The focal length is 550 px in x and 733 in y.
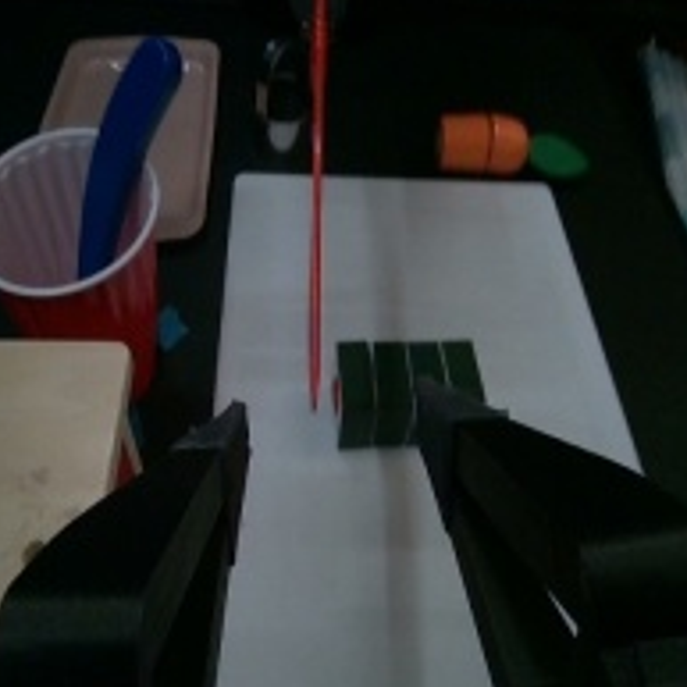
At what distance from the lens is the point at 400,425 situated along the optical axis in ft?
1.113

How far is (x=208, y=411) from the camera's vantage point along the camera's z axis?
366mm

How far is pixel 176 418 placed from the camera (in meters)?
0.363

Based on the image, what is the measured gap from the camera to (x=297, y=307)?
400 millimetres

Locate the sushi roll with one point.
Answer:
(407, 393)

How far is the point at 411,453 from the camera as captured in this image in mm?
352
